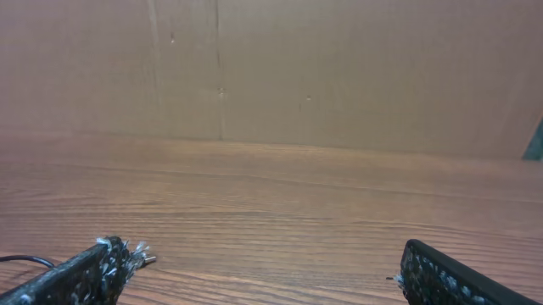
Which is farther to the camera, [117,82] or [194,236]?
[117,82]

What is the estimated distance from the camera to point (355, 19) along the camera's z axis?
1.716ft

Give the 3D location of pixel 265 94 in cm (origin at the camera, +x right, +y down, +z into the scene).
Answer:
(-0.7, -12.4, 60.0)

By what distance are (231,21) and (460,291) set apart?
579 millimetres

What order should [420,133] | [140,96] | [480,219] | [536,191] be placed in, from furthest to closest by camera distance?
1. [140,96]
2. [420,133]
3. [536,191]
4. [480,219]

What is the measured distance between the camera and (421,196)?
45.5 centimetres

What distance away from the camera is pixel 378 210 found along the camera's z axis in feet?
1.38

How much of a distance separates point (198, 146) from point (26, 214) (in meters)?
0.32

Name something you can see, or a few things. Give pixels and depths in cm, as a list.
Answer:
- brown wall [340, 69]: 56.2 cm

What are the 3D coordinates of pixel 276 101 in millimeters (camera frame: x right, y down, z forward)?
(16, -109, 604)

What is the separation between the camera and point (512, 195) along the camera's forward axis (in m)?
0.46

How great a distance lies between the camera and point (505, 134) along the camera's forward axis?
576 millimetres

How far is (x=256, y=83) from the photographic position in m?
0.59

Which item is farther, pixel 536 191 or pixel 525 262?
pixel 536 191

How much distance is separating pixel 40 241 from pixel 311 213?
36.2 centimetres

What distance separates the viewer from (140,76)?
616mm

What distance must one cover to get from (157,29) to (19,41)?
13.04 inches

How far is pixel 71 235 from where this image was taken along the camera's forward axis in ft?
1.17
